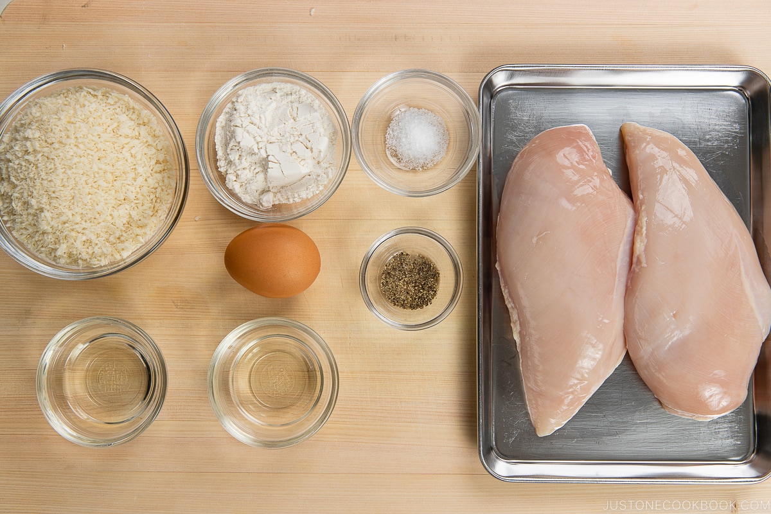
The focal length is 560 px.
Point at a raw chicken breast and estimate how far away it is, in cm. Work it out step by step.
Location: (563, 270)
Endpoints: (563, 127), (563, 423)
Span in the image = 423 − 127 = 296 px
Actual span ≈ 17.5 cm
Distance from the camera = focal length × actual span / span in the image = 560 × 17.5 / 296 = 33.1 cm
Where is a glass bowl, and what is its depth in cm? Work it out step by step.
Location: (211, 148)
Endpoints: (202, 176), (342, 109)
Span in the image = √((342 − 202)² + (176 − 109)²) = 155 px
Actual span ≈ 9.6 cm
Distance from the camera = focal length × actual span / span in the image = 560 × 9.6 / 155 = 34.7 cm
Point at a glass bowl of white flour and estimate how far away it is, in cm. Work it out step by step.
Location: (273, 145)
Endpoints: (207, 184), (340, 106)
Span in the image = √((340 − 207)² + (184 − 106)²) = 154 px
Actual span ≈ 9.2 cm
Distance from the camera = focal length × actual span / span in the image = 560 × 9.2 / 154 = 33.5 cm
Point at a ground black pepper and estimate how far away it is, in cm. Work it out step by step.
Location: (409, 281)
Endpoints: (381, 272), (437, 289)
Span in the image = √((437 − 381)² + (289 − 272)²) = 59 px
Actual span ≈ 3.8 cm
Distance from the camera = focal length × actual span / span in the image = 560 × 3.8 / 59 = 36.1 cm
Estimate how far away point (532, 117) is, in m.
0.361
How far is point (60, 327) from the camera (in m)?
0.358
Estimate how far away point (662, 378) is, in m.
0.338
